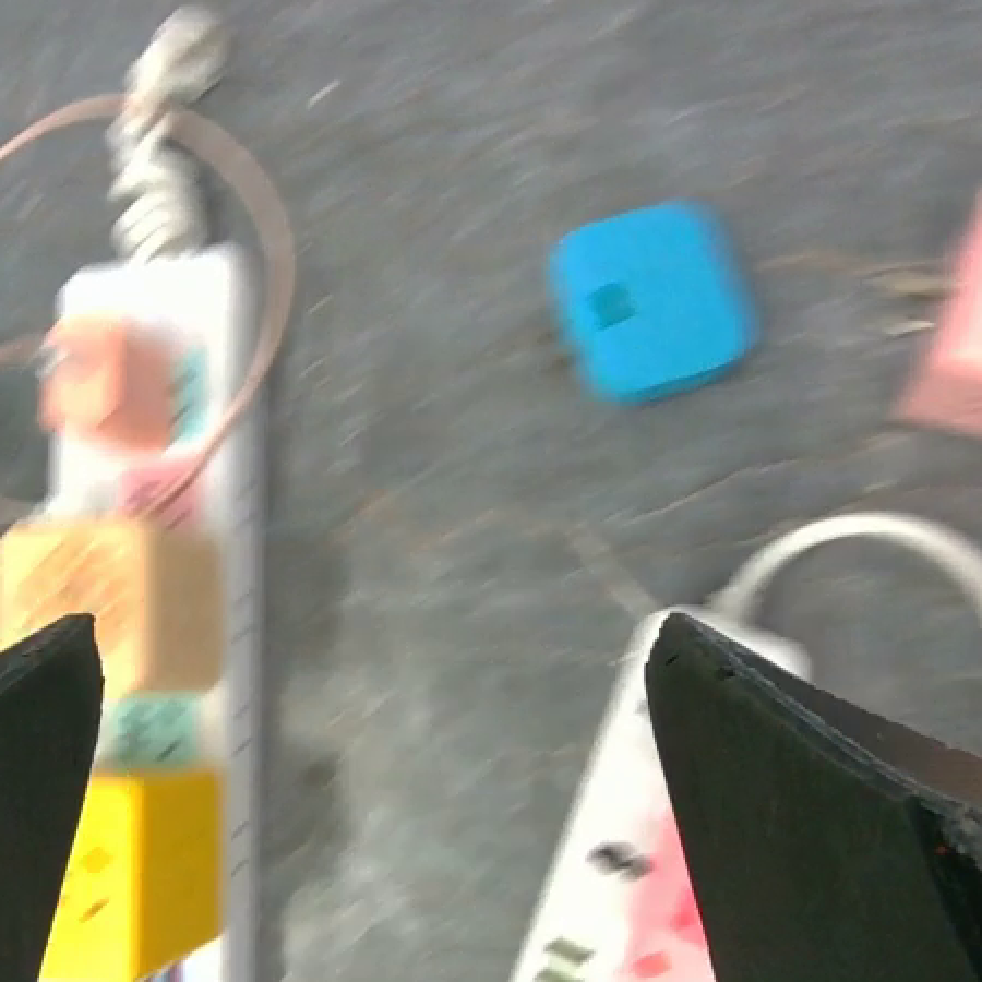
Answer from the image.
<question>Which side border of the image, left or right, has more space between it and the pink plug at [668, 948]?</question>
<answer>left</answer>
<question>From the camera's view, which way would the pink plug at [668, 948] have to be slid to move it away from the gripper, right or left?</question>
<answer>right</answer>
